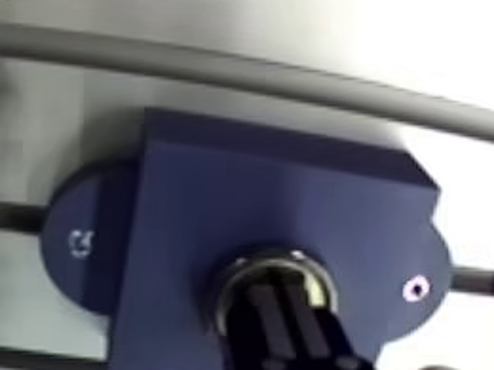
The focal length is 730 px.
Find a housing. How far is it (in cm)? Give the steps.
Location: (270, 222)
Edge pixels: (44, 265), (435, 207)
Apparent size = sqrt((435 - 44)^2 + (265 - 207)^2) = 395 px
Physical size ≈ 10.4 cm
Depth = focal length * physical size / apparent size = 730 * 10.4 / 395 = 19.2 cm
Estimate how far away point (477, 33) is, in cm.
17.5
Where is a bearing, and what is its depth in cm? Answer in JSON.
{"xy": [272, 264], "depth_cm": 17.4}
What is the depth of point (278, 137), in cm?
18.2
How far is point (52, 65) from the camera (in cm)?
17.9
